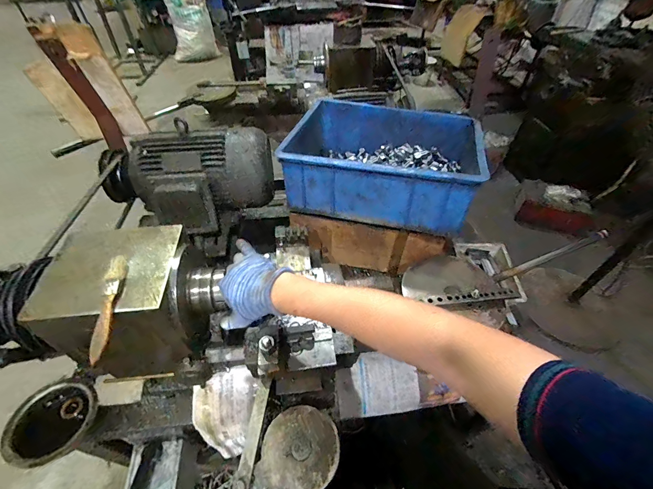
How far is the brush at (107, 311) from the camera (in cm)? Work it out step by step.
Opposite edges: (120, 255), (90, 366)
Real span across the view ≈ 14.6 cm
Apparent span = √((120 − 90)² + (366 − 255)²) = 115 px
Focal length ≈ 310 px
Distance = focal length × real span / apparent span = 310 × 14.6 / 115 = 39.4 cm
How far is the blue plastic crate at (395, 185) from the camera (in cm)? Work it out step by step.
Opposite edges: (279, 145), (489, 178)
Real span across the view ≈ 49.4 cm
Apparent span = √((489 − 279)² + (178 − 145)²) = 213 px
Distance = focal length × real span / apparent span = 310 × 49.4 / 213 = 71.9 cm
